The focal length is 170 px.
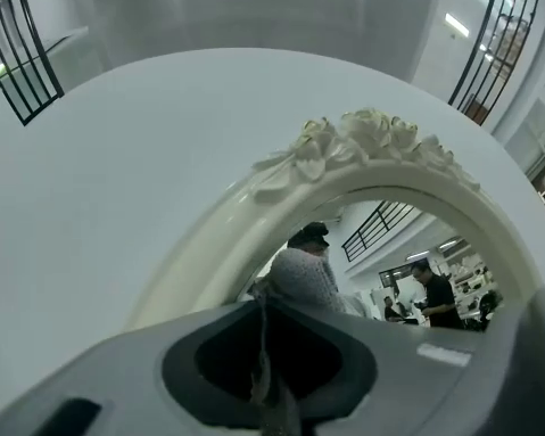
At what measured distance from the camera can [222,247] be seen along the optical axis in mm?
94

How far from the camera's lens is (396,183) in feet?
0.579

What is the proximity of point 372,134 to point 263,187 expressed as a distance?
0.424 ft

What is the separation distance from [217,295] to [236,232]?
0.037 metres

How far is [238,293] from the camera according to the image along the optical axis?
0.094 meters

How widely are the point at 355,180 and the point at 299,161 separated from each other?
0.064 m

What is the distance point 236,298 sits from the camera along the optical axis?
91 mm

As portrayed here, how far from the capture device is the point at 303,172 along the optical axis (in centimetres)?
12.8

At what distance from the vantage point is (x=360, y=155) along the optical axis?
0.484 ft

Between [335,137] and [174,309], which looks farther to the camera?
[335,137]

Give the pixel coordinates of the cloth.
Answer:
(304, 277)

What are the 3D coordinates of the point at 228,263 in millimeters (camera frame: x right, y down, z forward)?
(-24, 25, 91)

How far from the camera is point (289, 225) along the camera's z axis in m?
0.121

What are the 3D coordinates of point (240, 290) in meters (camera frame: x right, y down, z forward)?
(-0.019, 0.044, 0.098)

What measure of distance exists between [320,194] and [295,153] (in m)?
0.038

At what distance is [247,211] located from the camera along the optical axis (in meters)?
0.108

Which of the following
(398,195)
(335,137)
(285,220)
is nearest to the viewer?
(285,220)

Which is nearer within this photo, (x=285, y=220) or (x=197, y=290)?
(x=197, y=290)
